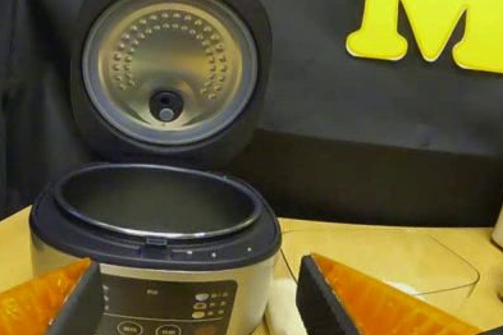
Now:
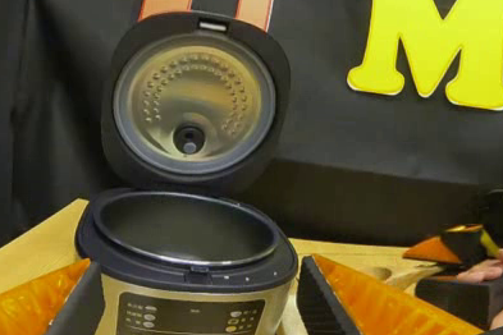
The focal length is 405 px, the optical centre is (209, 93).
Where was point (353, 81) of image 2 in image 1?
[353, 46]
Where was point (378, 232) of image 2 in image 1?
[385, 210]
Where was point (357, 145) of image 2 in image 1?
[361, 116]
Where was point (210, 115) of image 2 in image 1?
[188, 78]
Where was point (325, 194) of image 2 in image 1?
[329, 171]
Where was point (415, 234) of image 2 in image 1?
[426, 212]
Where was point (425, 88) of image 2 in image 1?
[430, 52]
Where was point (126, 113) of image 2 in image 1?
[96, 79]
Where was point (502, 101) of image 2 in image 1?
out of view
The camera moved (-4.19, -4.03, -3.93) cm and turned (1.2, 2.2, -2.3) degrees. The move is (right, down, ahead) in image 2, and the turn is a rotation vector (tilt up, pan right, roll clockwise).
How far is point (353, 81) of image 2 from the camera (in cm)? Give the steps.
In image 1: (353, 46)
Lens distortion: too large to triangulate
Estimated depth ≈ 72.1 cm
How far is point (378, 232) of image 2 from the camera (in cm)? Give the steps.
In image 1: (385, 210)
Lens distortion: too large to triangulate
Estimated depth ≈ 71.1 cm
